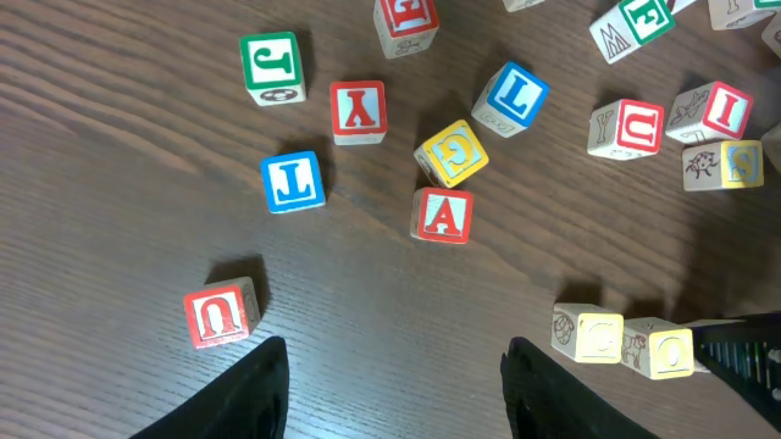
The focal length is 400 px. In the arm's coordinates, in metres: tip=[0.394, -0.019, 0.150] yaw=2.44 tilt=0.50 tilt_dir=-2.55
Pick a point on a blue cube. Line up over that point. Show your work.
Blue cube: pixel (293, 181)
Where the gripper would land: (355, 278)
Gap right in the image ≈ -0.035 m
Gap up in the image ≈ 0.057 m
Image right, in the arm's axes = (cos(yaw), sin(yaw)) = (cos(2.44), sin(2.44)) = (-0.764, 0.645)
Image up, in the arm's axes = (-sin(yaw), cos(yaw)) = (-0.645, -0.764)
Move = gap right × image right + gap up × image up = -0.035 × (-0.764, 0.645) + 0.057 × (-0.645, -0.764) = (-0.010, -0.066) m
Target = tip + move = (0.394, -0.019) + (-0.010, -0.066) = (0.384, -0.085) m
Length of the move = √((-0.010)² + (-0.066)²) = 0.067 m
Already lined up (within 0.02 m)? 0.067 ≥ 0.02, so no
